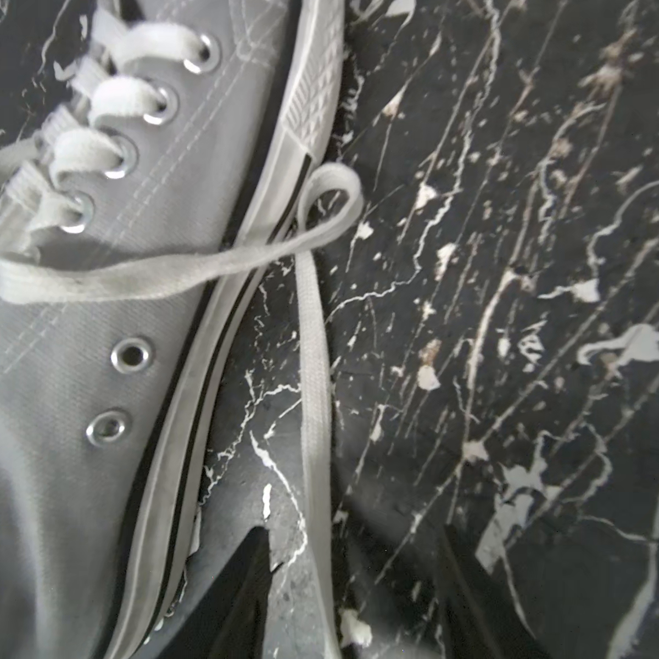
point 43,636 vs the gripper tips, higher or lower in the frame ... Lower.
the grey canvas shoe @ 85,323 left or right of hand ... Left.
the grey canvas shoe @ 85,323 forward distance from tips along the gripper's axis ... 1.5 centimeters.
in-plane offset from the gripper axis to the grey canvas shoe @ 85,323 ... Left by 6.8 centimeters and up by 5.1 centimeters.
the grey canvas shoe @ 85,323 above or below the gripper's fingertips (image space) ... Above.
